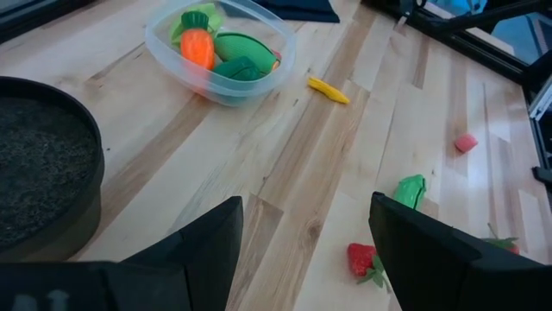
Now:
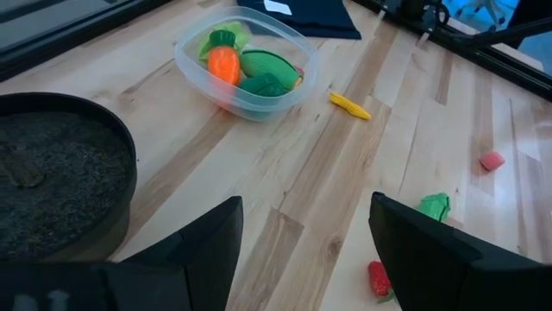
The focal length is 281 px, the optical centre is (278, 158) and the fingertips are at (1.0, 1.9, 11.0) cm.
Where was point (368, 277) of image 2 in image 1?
[347, 258]
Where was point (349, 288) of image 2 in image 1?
[329, 269]
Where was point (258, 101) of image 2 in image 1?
[234, 86]
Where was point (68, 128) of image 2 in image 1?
[25, 115]
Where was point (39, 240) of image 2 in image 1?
out of view
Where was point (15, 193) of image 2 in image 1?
out of view
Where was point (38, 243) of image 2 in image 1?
out of view
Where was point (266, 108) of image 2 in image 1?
[243, 93]
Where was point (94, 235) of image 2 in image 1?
[57, 227]
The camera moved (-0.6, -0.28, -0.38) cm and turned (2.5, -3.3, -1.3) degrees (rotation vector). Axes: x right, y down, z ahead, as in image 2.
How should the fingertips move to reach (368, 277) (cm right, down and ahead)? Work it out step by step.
In image 1: (347, 258)
Lens distortion: small
Without the rotation = (347, 258) rotated by (-2.5, 3.3, 1.3) degrees = (363, 276)
Shift in x = 363 − 368 = -5 px, too small to triangulate
Estimated depth ≈ 28.1 cm
Right of the camera = (x − centre x) × depth / focal length = (368 − 278) × 28.1 / 281 = 9.0 cm
Down from the camera = (y − centre y) × depth / focal length = (277 − 158) × 28.1 / 281 = 11.9 cm
From the fingertips = (right, down, depth) − fingertips = (9.0, 11.9, 28.1) − (1.0, 1.9, 11.0) = (8.0, 10.0, 17.1) cm
Is that point where the fingertips would close? no
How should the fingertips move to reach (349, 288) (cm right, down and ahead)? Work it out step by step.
In image 1: (329, 269)
Lens distortion: small
Without the rotation = (329, 269) rotated by (-2.5, 3.3, 1.3) degrees = (344, 286)
Shift in x = 344 − 349 = -5 px, too small to triangulate
Estimated depth ≈ 27.0 cm
Right of the camera = (x − centre x) × depth / focal length = (349 − 278) × 27.0 / 281 = 6.8 cm
Down from the camera = (y − centre y) × depth / focal length = (288 − 158) × 27.0 / 281 = 12.5 cm
From the fingertips = (right, down, depth) − fingertips = (6.8, 12.5, 27.0) − (1.0, 1.9, 11.0) = (5.8, 10.6, 16.0) cm
Is that point where the fingertips would close? no
